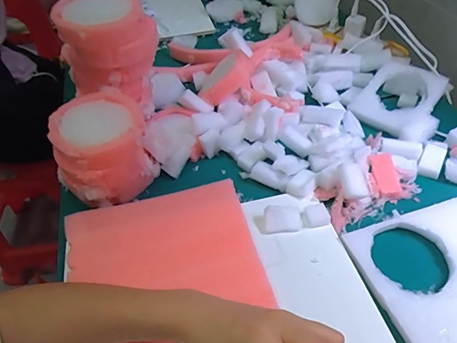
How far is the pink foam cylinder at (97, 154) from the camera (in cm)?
45.6
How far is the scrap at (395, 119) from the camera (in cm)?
57.2
